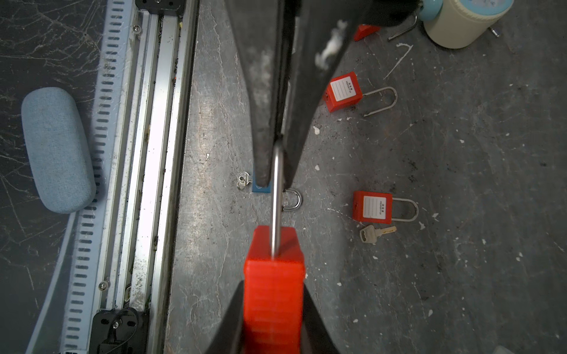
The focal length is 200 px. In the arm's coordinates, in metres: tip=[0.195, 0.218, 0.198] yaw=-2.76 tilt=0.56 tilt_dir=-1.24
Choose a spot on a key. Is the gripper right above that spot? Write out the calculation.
Key: at (371, 234)
Where the gripper would land: (269, 290)
Offset right in the image: about 0.150 m
Offset up in the image: about -0.011 m (measured in the arm's xy plane; from this camera angle, the point appears above the landing spot)
Image right, in the arm's axes = (cos(yaw), sin(yaw)) = (cos(-2.76), sin(-2.76)) = (-0.928, -0.372)
Image up, in the arm's axes = (-sin(yaw), cos(yaw)) = (0.372, -0.928)
Move = offset right * image right + offset up * image up = 0.150 * (-0.928, -0.372) + (-0.011) * (0.372, -0.928) = (-0.143, -0.046) m
New position = tip + move = (0.195, 0.218) + (-0.143, -0.046) = (0.052, 0.172) m
Length of the move = sqrt((-0.143)^2 + (-0.046)^2) = 0.150 m
Lined up (within 0.02 m)? 0.150 >= 0.02, so no
